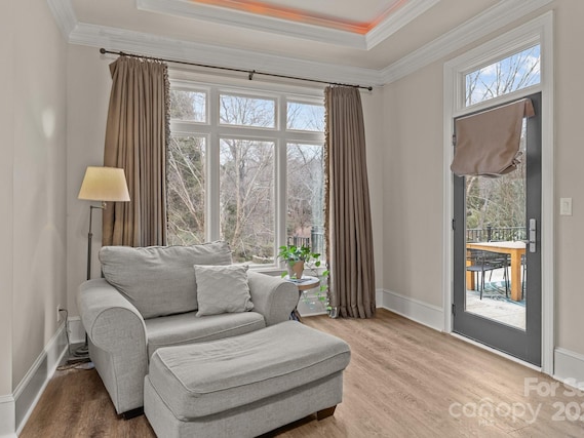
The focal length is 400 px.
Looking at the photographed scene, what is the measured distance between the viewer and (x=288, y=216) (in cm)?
435

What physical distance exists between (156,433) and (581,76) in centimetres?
328

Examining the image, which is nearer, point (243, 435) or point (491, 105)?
point (243, 435)

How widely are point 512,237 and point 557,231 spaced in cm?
38

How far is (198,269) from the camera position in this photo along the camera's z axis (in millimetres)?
2988

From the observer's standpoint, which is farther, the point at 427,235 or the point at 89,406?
the point at 427,235

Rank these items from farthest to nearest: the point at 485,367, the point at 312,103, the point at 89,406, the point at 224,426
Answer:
the point at 312,103 → the point at 485,367 → the point at 89,406 → the point at 224,426

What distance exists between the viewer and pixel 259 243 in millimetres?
4224

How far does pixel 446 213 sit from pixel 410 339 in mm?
1198

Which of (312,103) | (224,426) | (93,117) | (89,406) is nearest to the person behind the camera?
(224,426)

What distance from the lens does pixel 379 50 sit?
397 centimetres

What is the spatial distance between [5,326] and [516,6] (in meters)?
3.88

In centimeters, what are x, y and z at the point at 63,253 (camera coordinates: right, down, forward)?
(-189, 29, 338)

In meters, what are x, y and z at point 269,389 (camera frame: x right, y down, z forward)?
(-0.11, 0.81, 1.93)

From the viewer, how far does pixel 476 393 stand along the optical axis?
8.26 feet

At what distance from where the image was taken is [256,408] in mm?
1942

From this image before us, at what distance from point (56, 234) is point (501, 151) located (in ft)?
11.4

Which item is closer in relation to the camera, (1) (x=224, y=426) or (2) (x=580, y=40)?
(1) (x=224, y=426)

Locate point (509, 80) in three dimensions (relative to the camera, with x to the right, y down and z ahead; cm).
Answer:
(172, -110, 314)

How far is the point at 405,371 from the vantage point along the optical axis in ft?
9.41

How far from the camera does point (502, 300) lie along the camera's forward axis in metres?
3.20

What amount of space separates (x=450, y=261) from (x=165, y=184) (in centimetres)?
271

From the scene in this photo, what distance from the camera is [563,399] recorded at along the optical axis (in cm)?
242
